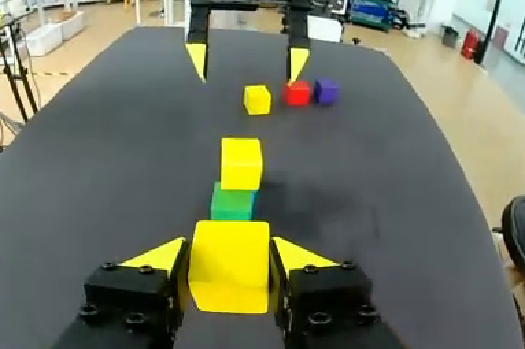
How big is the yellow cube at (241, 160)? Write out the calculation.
Real size ≈ 4.0 cm
Opposite edges: (241, 138), (241, 189)
Apparent size = 189 − 138 = 51 px
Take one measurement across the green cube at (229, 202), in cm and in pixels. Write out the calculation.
Real size ≈ 3.2 cm
Opposite edges: (211, 200), (252, 205)
Apparent size = √((252 − 211)² + (205 − 200)²) = 41 px
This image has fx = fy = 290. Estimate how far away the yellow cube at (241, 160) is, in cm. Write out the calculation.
Distance from the camera = focal length × real size / apparent size = 290 × 4.0 / 51 = 22.7 cm
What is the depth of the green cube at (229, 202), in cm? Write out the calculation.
Distance from the camera = focal length × real size / apparent size = 290 × 3.2 / 41 = 22.6 cm
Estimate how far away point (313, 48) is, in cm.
63.7
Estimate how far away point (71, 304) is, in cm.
18.7
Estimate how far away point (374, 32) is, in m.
3.435
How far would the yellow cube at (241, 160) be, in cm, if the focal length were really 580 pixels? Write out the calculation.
Distance from the camera = focal length × real size / apparent size = 580 × 4.0 / 51 = 45.5 cm
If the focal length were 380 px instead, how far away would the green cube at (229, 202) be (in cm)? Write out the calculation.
Distance from the camera = focal length × real size / apparent size = 380 × 3.2 / 41 = 29.7 cm
